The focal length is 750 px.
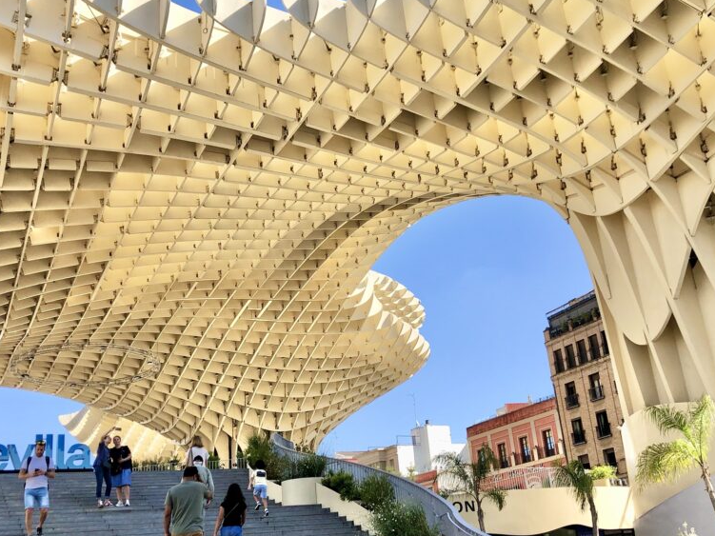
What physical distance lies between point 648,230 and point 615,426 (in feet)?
121

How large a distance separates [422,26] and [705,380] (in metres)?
14.3

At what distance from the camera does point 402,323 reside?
54.8 metres

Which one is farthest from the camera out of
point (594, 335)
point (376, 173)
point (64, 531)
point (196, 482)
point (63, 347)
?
point (594, 335)

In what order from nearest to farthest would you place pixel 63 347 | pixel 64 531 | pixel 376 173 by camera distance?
pixel 64 531 → pixel 376 173 → pixel 63 347

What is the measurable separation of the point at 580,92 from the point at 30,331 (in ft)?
103

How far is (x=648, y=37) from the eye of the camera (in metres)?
20.2

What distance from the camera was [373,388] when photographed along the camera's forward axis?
63665 millimetres

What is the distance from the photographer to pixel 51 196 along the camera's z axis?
83.2ft

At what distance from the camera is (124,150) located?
22.3 meters

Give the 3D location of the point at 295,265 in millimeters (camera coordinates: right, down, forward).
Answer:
(-3244, -152, 39293)

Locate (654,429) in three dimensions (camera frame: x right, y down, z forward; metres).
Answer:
(9.85, 5.37, 25.15)

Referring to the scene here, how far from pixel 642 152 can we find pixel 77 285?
79.5ft

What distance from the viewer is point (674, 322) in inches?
1021

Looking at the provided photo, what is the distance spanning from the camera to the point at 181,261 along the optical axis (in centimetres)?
3471

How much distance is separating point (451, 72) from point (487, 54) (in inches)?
61.9

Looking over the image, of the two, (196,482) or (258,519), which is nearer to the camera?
(196,482)

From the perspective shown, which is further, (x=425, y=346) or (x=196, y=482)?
(x=425, y=346)

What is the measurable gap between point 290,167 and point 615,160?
436 inches

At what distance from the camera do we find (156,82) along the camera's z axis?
1974 centimetres

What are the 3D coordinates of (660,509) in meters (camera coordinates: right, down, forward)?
(9.95, 7.95, 24.92)

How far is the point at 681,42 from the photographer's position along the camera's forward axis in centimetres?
1942

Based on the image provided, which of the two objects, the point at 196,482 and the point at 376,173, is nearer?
the point at 196,482
